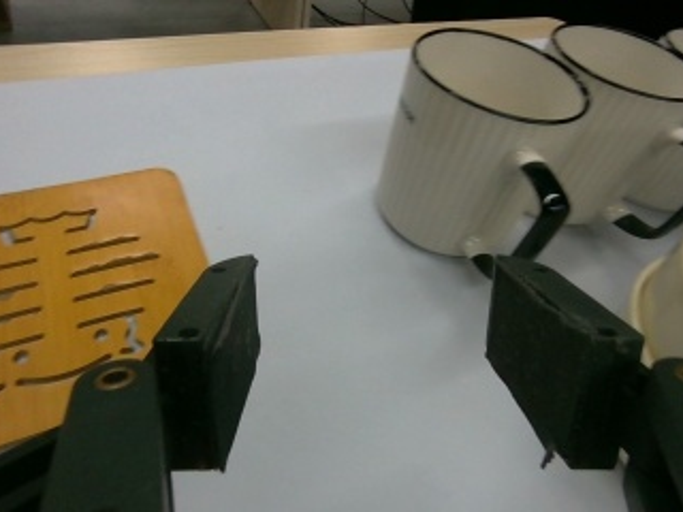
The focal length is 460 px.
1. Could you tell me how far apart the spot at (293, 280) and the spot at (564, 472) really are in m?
0.152 m
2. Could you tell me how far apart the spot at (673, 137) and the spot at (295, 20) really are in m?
1.691 m
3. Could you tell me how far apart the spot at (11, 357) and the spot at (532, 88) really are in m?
0.284 m
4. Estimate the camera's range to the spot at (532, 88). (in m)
0.253 m
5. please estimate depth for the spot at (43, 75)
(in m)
0.361 m
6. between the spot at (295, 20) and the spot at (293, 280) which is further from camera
the spot at (295, 20)
